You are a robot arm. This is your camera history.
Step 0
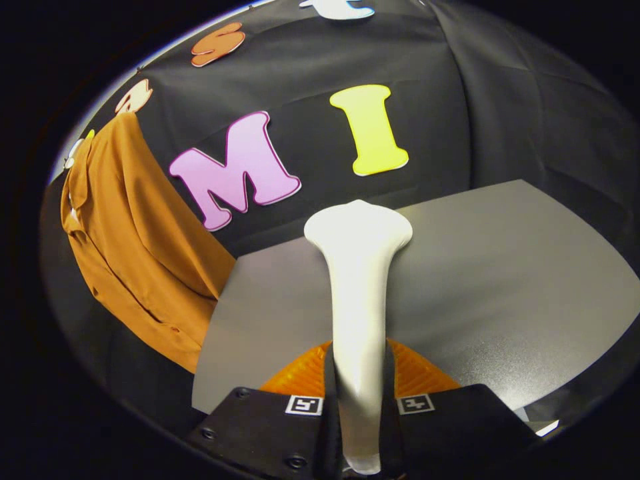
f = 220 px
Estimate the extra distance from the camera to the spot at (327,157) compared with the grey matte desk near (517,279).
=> About 17.4 inches.
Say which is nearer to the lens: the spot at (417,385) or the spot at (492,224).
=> The spot at (417,385).
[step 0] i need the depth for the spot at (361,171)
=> About 22.7 inches.
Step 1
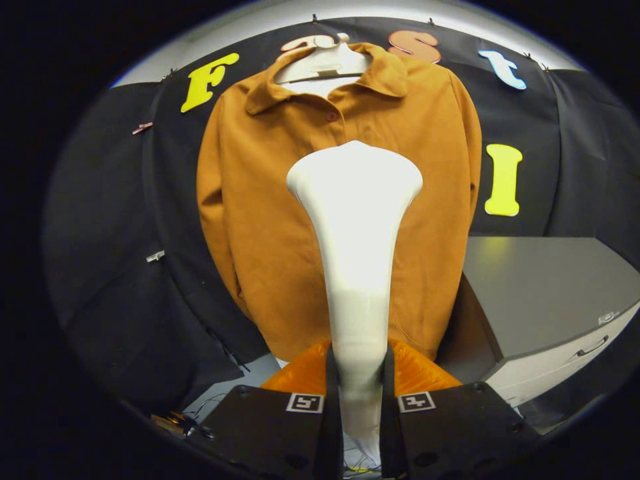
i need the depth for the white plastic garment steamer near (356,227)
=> About 4.5 inches.
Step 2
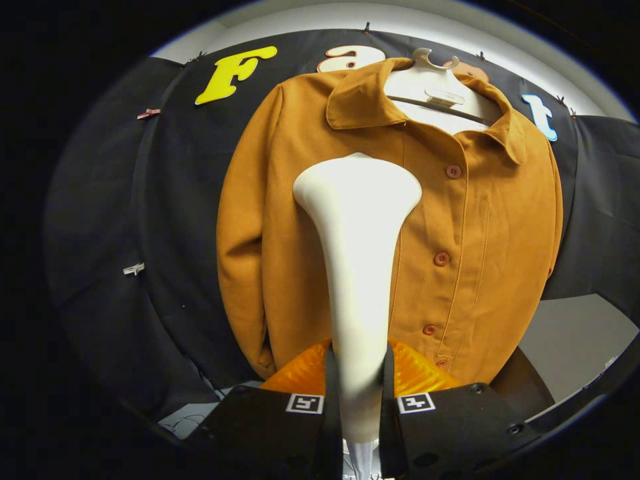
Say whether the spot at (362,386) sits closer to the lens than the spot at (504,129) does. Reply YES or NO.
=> YES.
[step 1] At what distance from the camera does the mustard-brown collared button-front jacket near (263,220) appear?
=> About 11.9 inches.
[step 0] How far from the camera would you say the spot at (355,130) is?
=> About 20.0 inches.
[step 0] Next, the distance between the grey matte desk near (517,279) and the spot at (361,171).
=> About 20.9 inches.
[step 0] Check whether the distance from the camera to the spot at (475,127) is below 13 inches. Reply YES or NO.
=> NO.
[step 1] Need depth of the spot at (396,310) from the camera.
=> About 12.0 inches.
